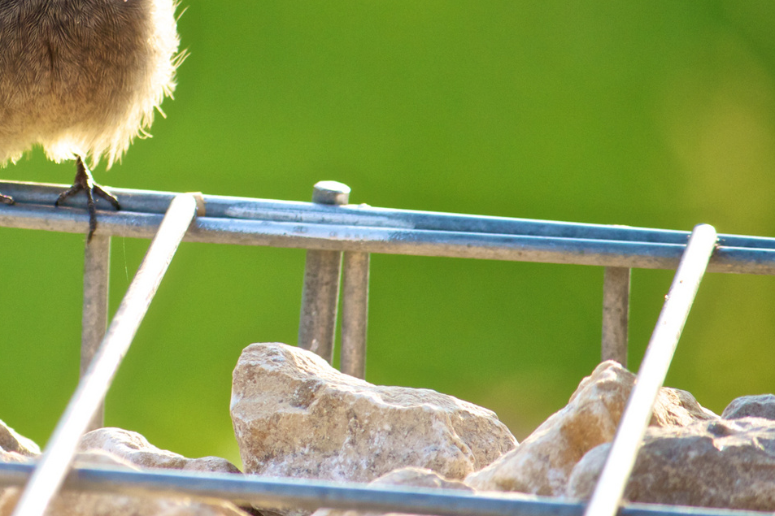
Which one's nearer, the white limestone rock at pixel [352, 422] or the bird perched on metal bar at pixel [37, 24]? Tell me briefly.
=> Closer: the white limestone rock
